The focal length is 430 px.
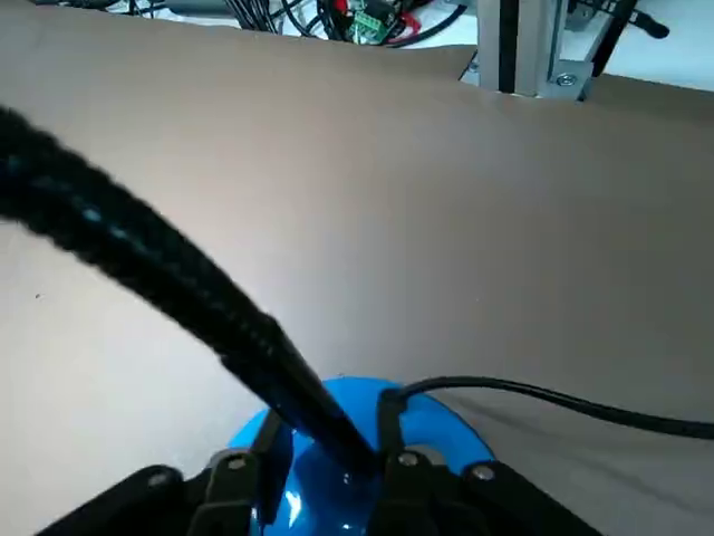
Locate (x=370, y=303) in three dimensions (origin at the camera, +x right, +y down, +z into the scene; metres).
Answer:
(0.006, 0.017, 0.225)

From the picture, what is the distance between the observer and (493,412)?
184 mm

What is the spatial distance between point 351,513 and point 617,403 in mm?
114

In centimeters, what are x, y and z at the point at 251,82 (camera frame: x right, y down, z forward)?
(-8.8, -15.6, 35.6)

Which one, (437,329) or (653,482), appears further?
(437,329)

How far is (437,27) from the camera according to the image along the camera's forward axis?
350 mm

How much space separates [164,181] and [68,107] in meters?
0.190

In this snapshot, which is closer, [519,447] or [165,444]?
[519,447]

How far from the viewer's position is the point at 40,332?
0.271 meters

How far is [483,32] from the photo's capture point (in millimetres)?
250

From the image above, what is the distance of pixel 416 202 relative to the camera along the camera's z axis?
25.0cm

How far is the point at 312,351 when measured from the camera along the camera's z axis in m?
0.219

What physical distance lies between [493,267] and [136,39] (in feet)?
1.489

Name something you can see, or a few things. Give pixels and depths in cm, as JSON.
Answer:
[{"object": "thin black stem", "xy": [155, 275], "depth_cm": 5.4}]

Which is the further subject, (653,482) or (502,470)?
(653,482)

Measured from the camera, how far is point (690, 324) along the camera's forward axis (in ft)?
0.599

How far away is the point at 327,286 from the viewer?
0.237 metres

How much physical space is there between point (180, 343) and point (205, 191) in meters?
0.113
